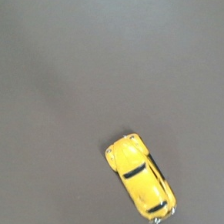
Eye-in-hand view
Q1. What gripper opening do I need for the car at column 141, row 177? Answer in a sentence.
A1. I'd put it at 4.3cm.

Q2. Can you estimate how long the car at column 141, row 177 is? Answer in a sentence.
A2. It comes to about 10.7cm.

